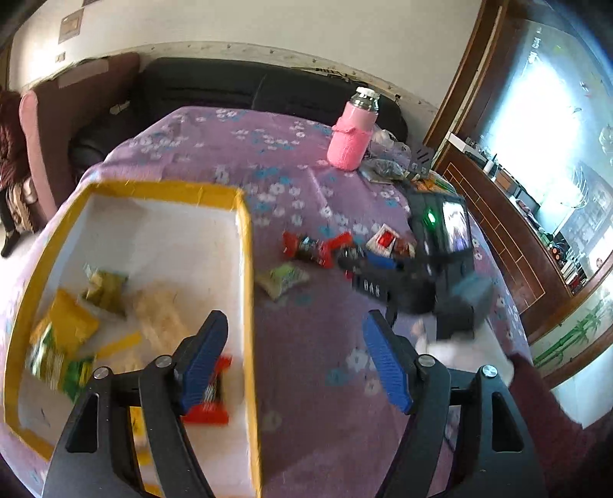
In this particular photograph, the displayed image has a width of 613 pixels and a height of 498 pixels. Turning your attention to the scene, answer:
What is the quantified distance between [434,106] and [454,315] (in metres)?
1.995

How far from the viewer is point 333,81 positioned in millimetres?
1220

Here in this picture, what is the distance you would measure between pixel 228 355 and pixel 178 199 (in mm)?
197

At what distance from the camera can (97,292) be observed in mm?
145

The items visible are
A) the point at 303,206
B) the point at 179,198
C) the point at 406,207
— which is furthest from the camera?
the point at 406,207

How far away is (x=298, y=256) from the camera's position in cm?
27.9

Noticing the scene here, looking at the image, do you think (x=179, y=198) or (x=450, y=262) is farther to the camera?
(x=179, y=198)

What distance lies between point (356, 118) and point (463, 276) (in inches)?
14.52

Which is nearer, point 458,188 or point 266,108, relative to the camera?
point 458,188

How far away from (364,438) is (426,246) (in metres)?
0.179

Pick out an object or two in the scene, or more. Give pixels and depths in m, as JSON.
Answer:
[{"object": "dark sofa", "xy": [230, 84], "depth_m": 1.122}, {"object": "yellow box", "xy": [245, 245], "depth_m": 0.221}]

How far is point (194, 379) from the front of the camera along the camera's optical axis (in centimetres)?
7.1

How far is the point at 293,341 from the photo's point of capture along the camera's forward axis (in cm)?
21.3

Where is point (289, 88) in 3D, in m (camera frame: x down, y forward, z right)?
(-0.989, 1.188, -0.033)

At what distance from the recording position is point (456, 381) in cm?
6.3

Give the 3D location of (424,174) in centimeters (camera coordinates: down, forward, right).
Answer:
(-17.9, 47.2, 30.2)

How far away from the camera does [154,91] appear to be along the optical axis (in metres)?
1.030

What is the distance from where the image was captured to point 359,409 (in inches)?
7.03
